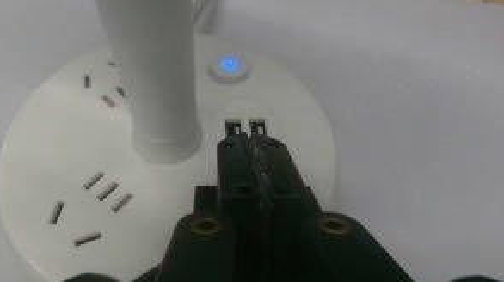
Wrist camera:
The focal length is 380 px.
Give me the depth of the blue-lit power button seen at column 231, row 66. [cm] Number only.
15
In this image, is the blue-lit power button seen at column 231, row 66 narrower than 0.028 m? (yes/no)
Yes.
